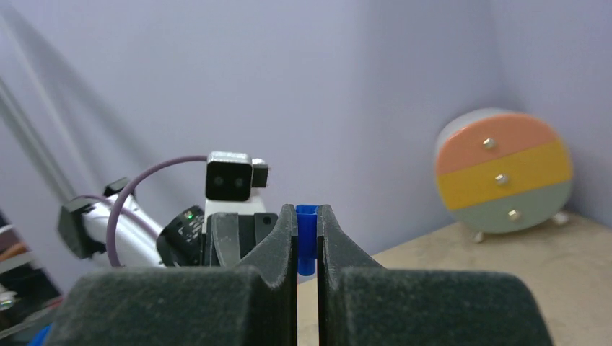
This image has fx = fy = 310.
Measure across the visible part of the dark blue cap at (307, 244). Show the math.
Physical size ~ 3.0 cm
Opposite edges: (307, 205), (307, 275)
Apparent size = 275 - 205 = 70 px
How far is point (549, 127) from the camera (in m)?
0.558
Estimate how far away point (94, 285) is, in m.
0.033
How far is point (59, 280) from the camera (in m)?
0.943
